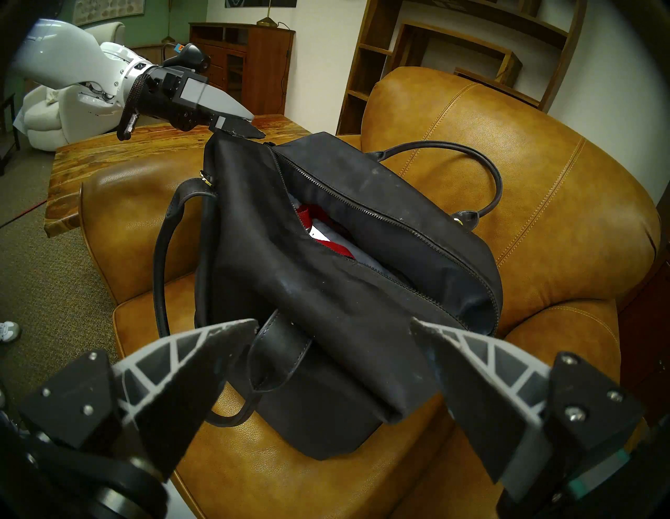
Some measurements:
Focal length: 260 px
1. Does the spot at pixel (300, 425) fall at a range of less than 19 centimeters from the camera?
no
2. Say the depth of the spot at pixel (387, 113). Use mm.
About 635 millimeters.
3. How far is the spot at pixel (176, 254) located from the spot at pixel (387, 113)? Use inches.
Straight line: 23.5 inches.
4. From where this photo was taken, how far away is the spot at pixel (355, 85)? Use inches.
It's roughly 61.3 inches from the lens.
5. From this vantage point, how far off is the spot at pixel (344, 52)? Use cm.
Maybe 175.5 centimeters.
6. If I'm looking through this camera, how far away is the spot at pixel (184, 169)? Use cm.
It's roughly 47.0 centimeters from the lens.
